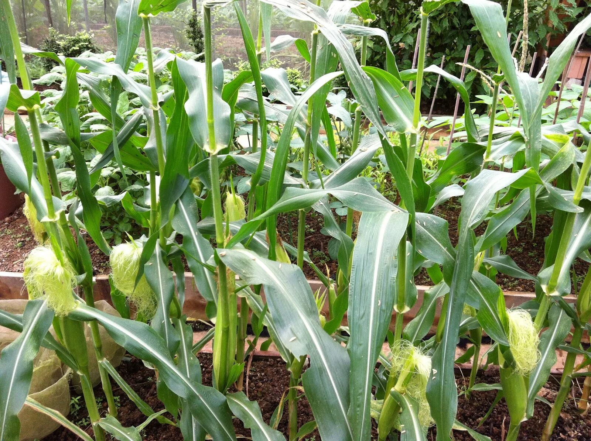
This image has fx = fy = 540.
Distance between the green corn leaf at 78,157 and the pale yellow corn silk at 414,376 please
Answer in meters. Roughly is fine. Answer: 0.80 m
what's the gap in depth from the point at 490,26 to the pale yellow corn silk at 414,376
Answer in meters. Roughly is fine. Answer: 0.16 m
Distance of the green corn leaf at 78,157 from camera < 0.4 m? (Y/N) Answer: N
What's the spatial distance between the point at 490,26 and the point at 528,338, in meters? Roughly is fine. Answer: 0.59 m
What's the z-distance of the point at 115,327 from the camera, in meters? Roughly is fine. Answer: 1.06 m
How far away does the point at 408,110 sit from the point where this was shot, in meters? Roughly is fine. Answer: 0.98 m
